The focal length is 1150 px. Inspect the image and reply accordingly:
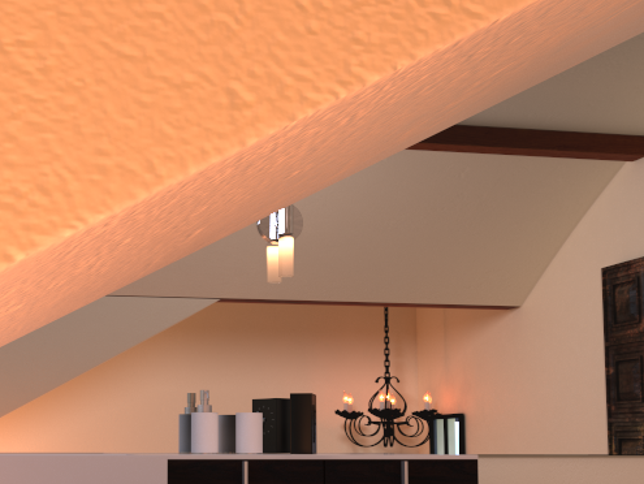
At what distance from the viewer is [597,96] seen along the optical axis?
12.3 ft

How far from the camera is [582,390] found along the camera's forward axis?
3.52 meters

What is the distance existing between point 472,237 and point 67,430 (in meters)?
1.33

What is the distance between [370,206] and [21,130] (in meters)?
3.13

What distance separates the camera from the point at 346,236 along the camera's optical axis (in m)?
3.39

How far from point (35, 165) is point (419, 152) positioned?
10.6 ft

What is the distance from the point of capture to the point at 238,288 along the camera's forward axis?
326cm

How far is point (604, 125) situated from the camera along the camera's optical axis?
3727mm

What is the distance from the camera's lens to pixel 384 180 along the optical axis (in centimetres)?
347

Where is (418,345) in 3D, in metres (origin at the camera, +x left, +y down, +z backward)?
(-0.28, 0.30, -3.39)

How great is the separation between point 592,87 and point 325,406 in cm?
133

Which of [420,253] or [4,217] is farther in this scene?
[420,253]

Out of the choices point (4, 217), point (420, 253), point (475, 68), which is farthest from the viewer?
point (420, 253)

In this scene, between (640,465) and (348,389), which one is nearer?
(348,389)

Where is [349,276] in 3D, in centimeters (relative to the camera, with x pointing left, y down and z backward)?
(-8, 10, -337)

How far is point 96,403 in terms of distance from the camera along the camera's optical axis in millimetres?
3083

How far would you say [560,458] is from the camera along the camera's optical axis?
11.4 feet

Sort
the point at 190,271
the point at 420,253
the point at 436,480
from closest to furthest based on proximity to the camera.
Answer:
the point at 436,480
the point at 190,271
the point at 420,253

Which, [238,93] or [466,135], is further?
[466,135]

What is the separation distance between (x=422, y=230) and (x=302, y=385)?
0.59 m

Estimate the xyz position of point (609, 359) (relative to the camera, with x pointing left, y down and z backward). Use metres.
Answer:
(-0.86, 0.36, -3.57)

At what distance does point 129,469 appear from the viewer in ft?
8.68

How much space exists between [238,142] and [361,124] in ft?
0.40
